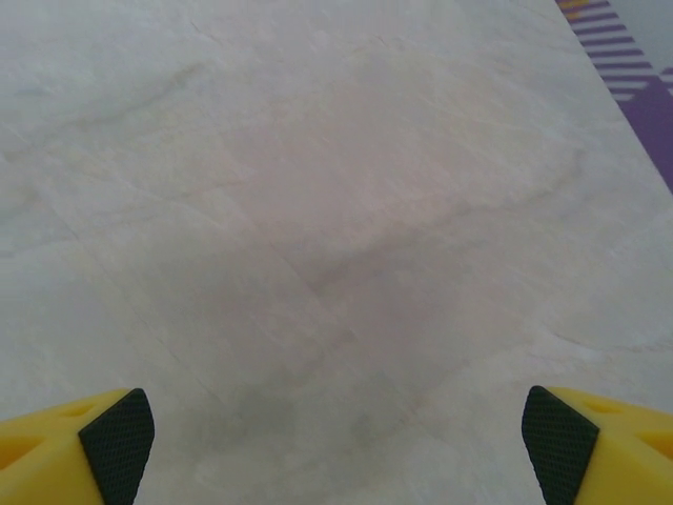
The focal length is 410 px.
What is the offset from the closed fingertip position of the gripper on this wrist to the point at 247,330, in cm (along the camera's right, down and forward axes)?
(-3.4, -0.5, 6.7)

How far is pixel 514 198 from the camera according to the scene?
20.8cm

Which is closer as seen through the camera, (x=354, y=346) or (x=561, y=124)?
(x=354, y=346)

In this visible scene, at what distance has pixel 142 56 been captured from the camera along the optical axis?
200 millimetres

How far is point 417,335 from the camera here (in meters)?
0.17

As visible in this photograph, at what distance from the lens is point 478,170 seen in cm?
21.1

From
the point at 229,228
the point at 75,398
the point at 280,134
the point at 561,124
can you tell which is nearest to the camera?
the point at 75,398

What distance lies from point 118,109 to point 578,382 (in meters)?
0.24

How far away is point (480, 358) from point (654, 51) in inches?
10.47

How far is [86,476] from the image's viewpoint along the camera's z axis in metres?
0.07

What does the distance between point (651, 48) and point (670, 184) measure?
0.12m

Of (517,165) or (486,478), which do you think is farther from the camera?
(517,165)

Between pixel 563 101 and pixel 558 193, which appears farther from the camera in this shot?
pixel 563 101

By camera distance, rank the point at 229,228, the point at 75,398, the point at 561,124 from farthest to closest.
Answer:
1. the point at 561,124
2. the point at 229,228
3. the point at 75,398

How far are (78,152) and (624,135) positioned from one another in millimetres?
290

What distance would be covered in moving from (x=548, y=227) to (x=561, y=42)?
14.1 centimetres

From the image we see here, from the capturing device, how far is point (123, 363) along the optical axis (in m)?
0.15

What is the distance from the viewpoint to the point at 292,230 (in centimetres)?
18.0

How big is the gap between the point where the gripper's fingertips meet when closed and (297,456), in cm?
6.7

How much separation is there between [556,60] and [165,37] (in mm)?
230

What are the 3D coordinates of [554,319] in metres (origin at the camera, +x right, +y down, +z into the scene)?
(0.101, 0.030, 0.186)

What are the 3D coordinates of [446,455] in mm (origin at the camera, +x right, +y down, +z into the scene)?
(44, 76, 156)

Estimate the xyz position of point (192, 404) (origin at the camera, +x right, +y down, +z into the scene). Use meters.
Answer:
(-0.050, 0.054, 0.147)

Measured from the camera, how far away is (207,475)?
140 millimetres

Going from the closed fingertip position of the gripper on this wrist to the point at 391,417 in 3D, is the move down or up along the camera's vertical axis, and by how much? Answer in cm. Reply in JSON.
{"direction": "down", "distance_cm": 2.7}

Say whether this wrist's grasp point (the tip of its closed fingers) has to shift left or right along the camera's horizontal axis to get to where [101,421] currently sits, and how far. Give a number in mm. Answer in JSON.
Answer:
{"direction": "left", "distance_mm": 44}

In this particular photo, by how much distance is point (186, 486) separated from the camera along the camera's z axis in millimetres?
137
